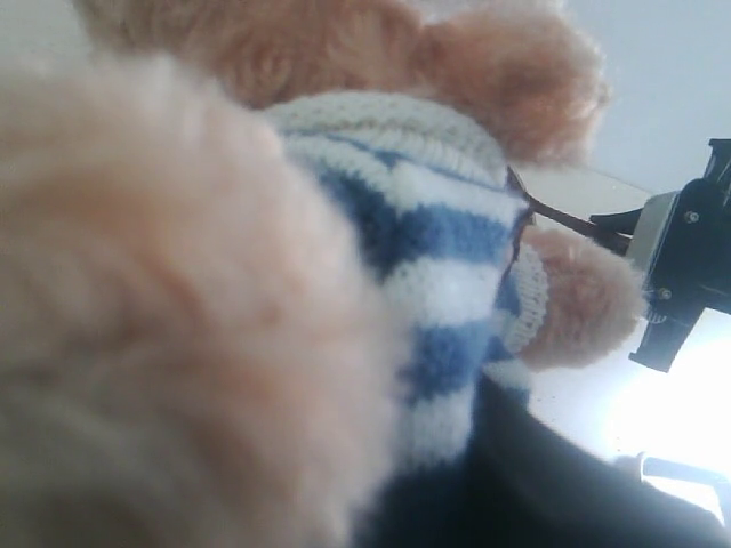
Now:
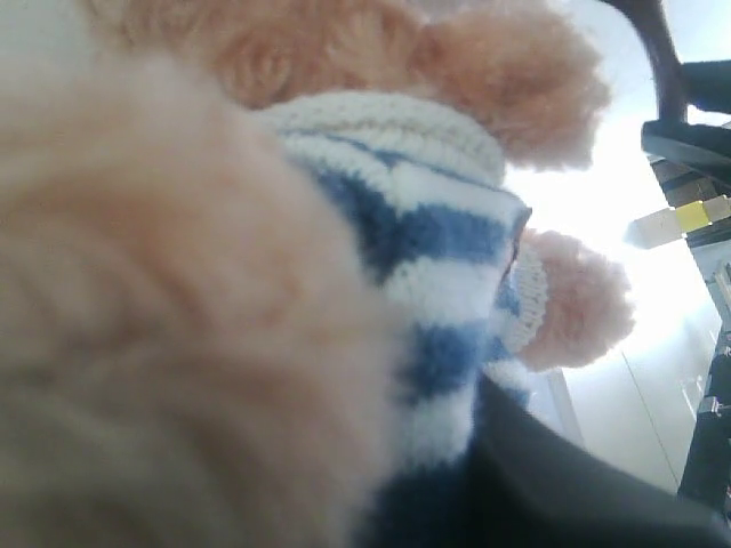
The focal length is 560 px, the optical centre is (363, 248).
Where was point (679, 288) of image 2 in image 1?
out of view
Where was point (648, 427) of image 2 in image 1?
out of view
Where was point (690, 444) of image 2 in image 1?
out of view
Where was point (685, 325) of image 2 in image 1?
out of view
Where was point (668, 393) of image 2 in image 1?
out of view
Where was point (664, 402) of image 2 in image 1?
out of view
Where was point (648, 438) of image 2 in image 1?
out of view
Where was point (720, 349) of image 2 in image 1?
out of view
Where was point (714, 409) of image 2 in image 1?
out of view
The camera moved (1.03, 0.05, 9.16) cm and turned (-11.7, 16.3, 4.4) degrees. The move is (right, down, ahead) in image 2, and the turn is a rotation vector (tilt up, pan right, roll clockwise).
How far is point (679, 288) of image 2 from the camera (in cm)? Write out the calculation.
Same point in image 1: out of view, so can't triangulate
Depth ≈ 135.0 cm
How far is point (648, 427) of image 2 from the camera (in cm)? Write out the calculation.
Same point in image 1: out of view, so can't triangulate
Depth ≈ 77.1 cm
